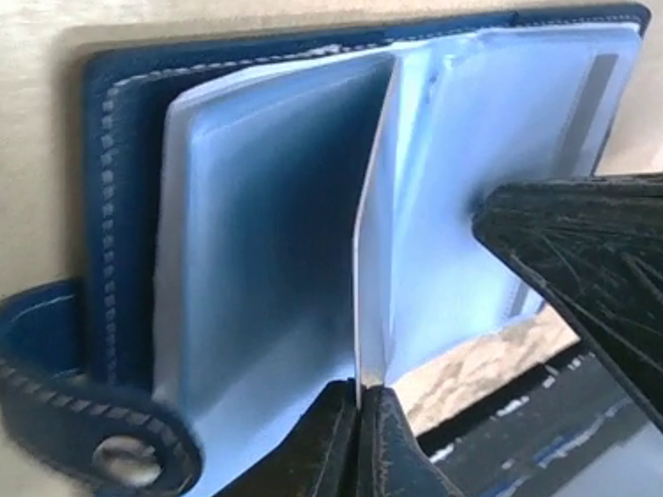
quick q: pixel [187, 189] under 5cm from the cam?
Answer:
Nope
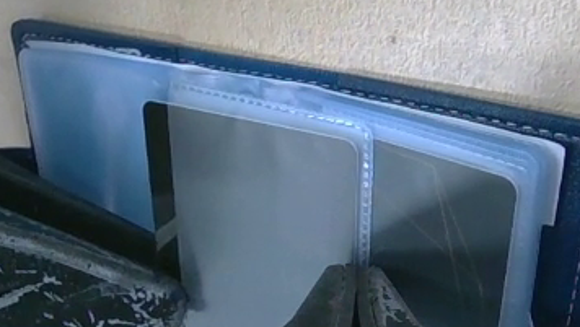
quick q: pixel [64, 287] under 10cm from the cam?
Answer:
Nope
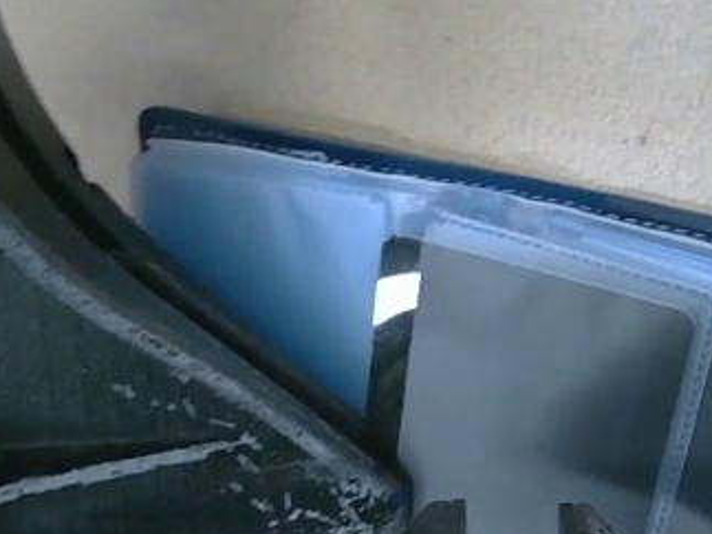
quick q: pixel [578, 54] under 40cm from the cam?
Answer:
Yep
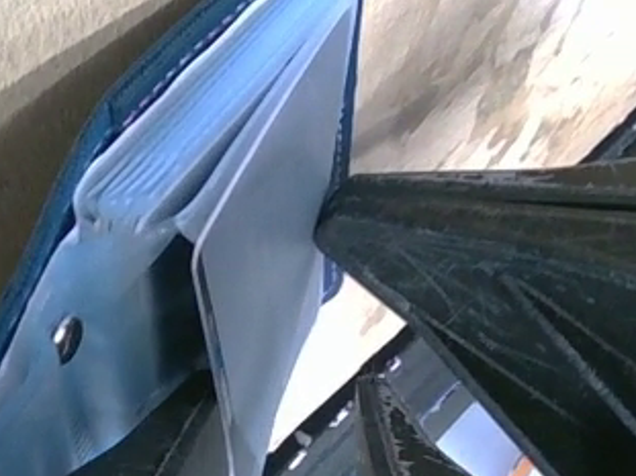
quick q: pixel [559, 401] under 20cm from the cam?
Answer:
Yep
